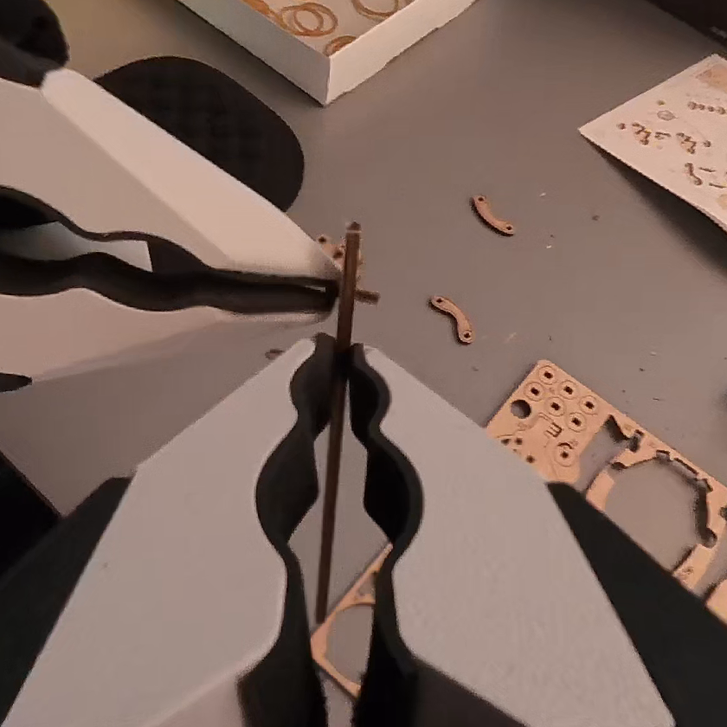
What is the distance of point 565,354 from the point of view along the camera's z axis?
1.171 ft

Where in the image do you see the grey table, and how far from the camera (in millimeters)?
[553,310], 370 millimeters

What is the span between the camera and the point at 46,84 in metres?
0.120

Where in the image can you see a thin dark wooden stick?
(333, 472)

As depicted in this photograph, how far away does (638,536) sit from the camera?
0.313m

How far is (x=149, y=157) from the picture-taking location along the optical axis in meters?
0.129

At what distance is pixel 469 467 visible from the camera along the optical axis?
0.097 meters

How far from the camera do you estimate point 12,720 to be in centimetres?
6.3

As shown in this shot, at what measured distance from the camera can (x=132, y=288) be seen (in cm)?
14.1

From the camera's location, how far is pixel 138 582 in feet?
0.255
